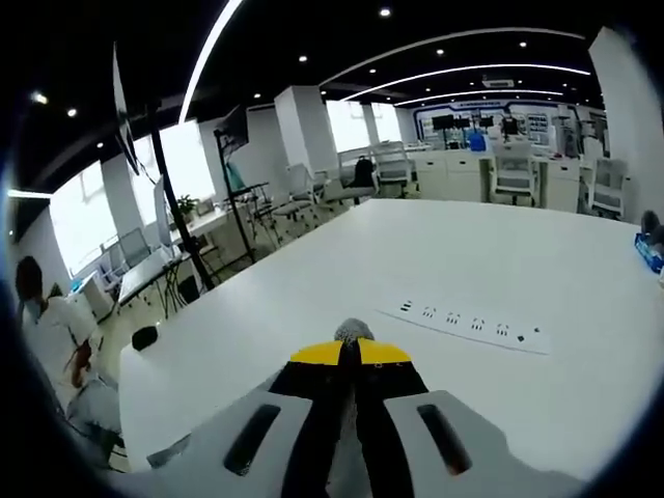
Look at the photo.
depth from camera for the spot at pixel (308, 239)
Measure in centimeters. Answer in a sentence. The estimated depth of the spot at pixel (308, 239) from the camera is 74.4 cm.
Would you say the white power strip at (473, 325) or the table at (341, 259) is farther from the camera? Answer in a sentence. Seen from the camera, of the white power strip at (473, 325) and the table at (341, 259) the further one is the table.
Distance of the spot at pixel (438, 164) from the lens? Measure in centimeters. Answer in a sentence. The spot at pixel (438, 164) is at a depth of 229.0 cm.
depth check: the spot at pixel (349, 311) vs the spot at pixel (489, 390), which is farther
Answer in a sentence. Comparing how far the spot at pixel (349, 311) and the spot at pixel (489, 390) are from the camera, the farther is the spot at pixel (349, 311).
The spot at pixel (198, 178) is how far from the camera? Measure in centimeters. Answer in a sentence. Looking through the camera, the spot at pixel (198, 178) is about 371.5 cm away.
